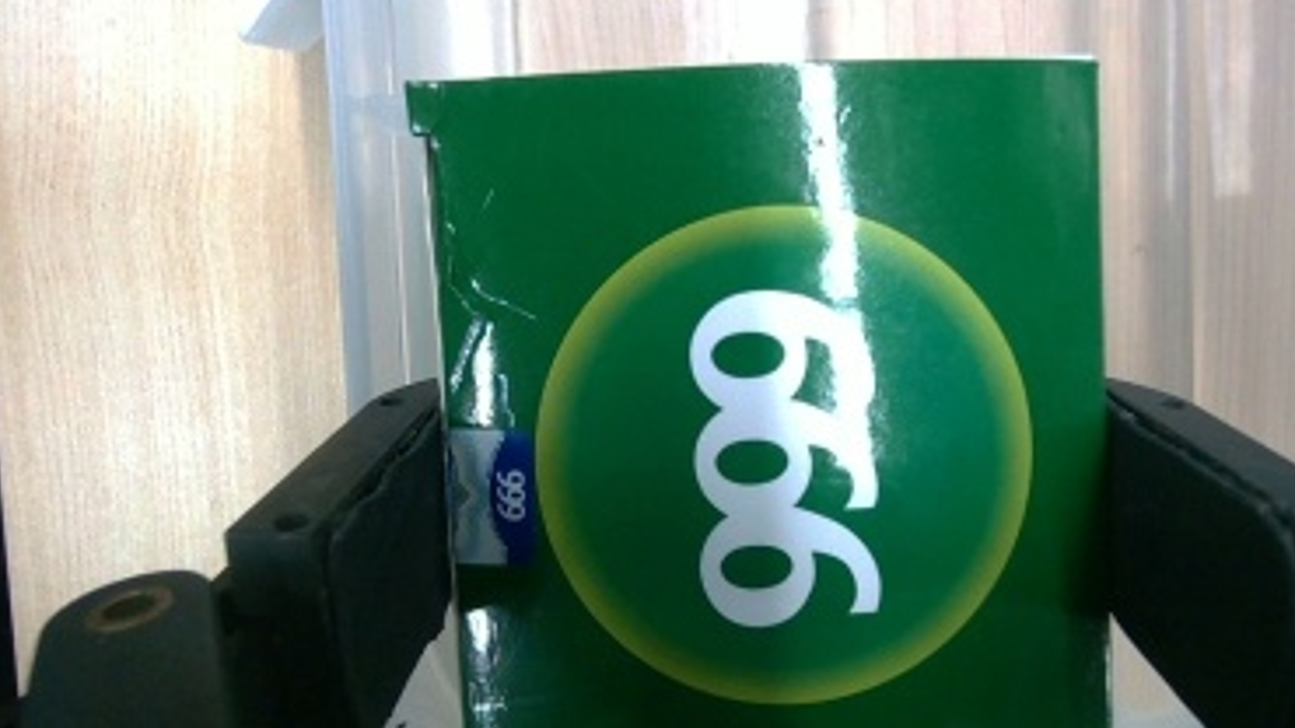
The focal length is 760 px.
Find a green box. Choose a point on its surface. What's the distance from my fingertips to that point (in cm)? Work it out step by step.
Where the fingertips would meet: at (758, 411), depth ≈ 11.2 cm
Green box: at (768, 257), depth ≈ 7.8 cm
Forward = object depth - fingertip depth = 7.8 - 11.2 = -3.4 cm
Right of the fingertips ≈ -0.2 cm
Down from the fingertips ≈ -1.8 cm
Distance = √(forward² + right² + down²) = √((-3.4)² + (-0.2)² + (-1.8)²) = 3.9 cm
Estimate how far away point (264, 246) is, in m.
0.19
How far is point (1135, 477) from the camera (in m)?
0.08
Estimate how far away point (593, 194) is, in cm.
7.7
